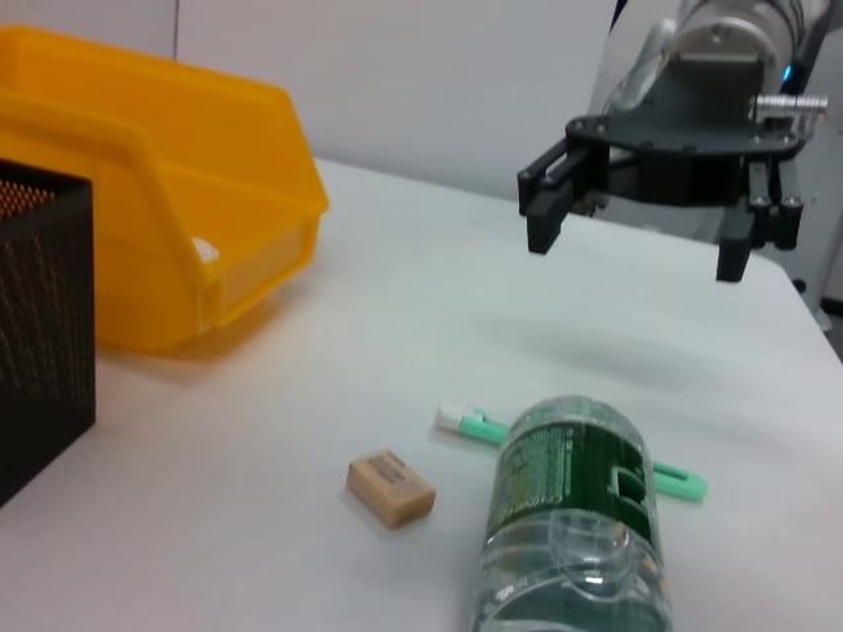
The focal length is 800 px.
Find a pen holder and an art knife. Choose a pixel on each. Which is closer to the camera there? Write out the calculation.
Pen holder: at (41, 317), depth ≈ 28.9 cm
Art knife: at (466, 421), depth ≈ 38.2 cm
Compare the depths: 28.9 < 38.2
Closer: pen holder
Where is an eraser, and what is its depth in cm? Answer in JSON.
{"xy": [391, 486], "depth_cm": 32.1}
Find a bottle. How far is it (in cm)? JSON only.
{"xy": [573, 526], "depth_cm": 24.4}
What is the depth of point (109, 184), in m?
0.357
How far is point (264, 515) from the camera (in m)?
0.313
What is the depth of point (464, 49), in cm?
74.9
